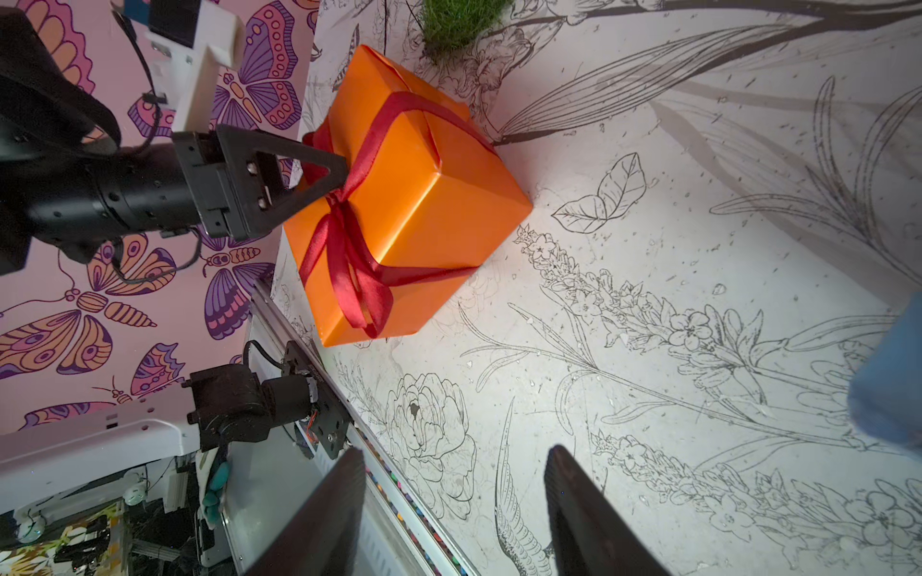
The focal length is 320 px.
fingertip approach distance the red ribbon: 139 mm
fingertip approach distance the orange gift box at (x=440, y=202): 141 mm
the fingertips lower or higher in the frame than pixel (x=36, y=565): higher
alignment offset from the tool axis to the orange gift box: 10 mm to the left and 39 mm up
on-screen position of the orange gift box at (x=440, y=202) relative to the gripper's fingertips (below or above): above
